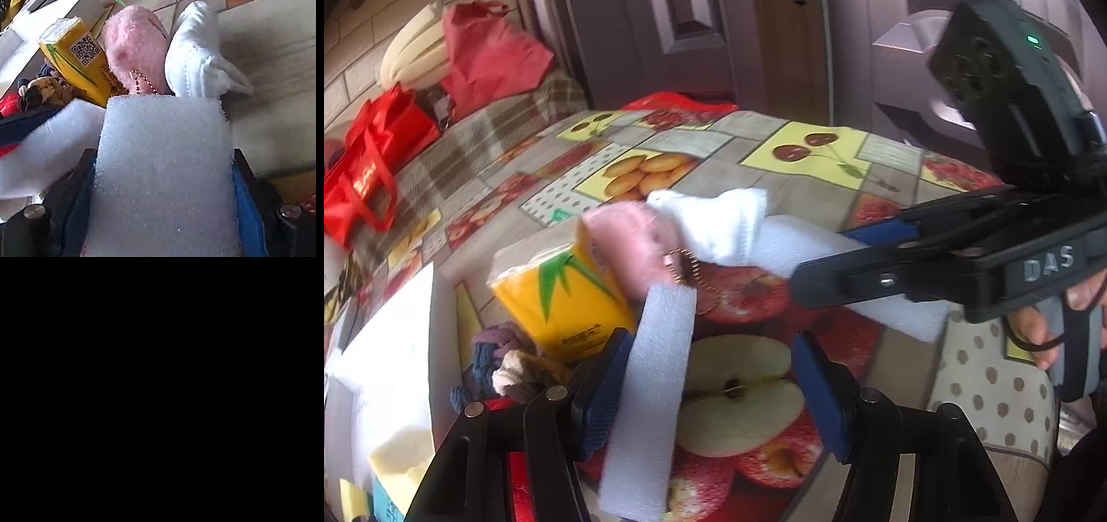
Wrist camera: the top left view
The white foam block located at column 163, row 209 is how far from the camera?

98 mm

Compute the depth of the spot at pixel column 245, row 218 in camera coordinates.

89 mm

Which of the spot at pixel column 151, row 50 or the spot at pixel column 145, row 100 is the shorter distance from the camera?

The spot at pixel column 145, row 100

Find the depth of the spot at pixel column 307, row 10.

171 mm

The spot at pixel column 267, row 105 or the spot at pixel column 140, row 189, which one's closer?

The spot at pixel column 140, row 189

If I'm looking through this camera, how far away is the spot at pixel column 309, row 203?

107 mm

